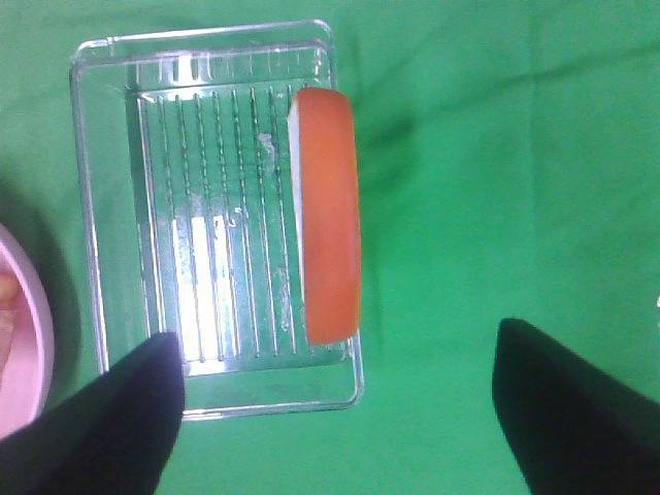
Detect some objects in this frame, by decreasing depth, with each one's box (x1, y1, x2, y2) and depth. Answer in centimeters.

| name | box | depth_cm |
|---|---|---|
| pink bowl | [0, 224, 54, 438] | 29.9 |
| brown food item | [0, 274, 19, 380] | 29.7 |

